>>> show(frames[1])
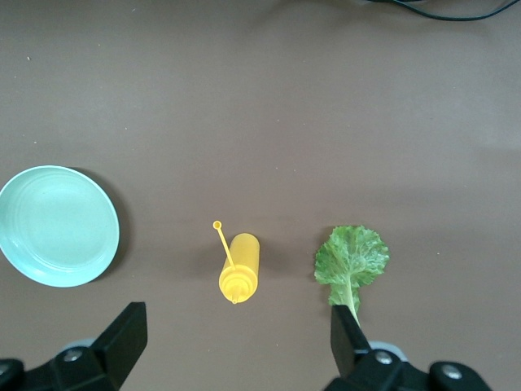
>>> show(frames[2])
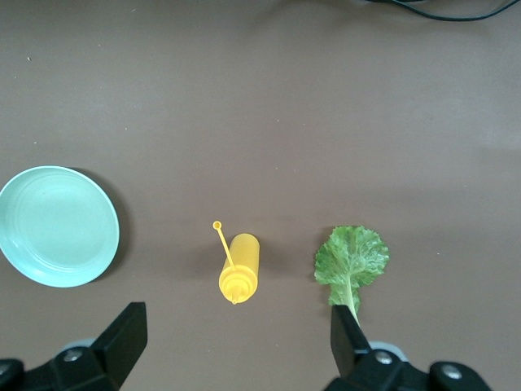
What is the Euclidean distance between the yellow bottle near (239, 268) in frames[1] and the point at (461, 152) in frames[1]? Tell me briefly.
approx 0.390 m
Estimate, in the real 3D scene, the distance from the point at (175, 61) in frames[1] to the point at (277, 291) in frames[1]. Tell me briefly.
About 0.400 m, straight-line.
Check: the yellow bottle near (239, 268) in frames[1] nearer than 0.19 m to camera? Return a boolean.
False
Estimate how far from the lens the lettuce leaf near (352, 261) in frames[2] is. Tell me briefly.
About 0.502 m from the camera.
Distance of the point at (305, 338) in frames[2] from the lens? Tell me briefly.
Close to 0.549 m.
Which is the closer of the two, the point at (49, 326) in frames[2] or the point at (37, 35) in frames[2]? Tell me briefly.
The point at (37, 35) in frames[2] sits closer.
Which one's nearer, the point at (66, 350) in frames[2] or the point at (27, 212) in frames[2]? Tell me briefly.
The point at (66, 350) in frames[2] is closer to the camera.
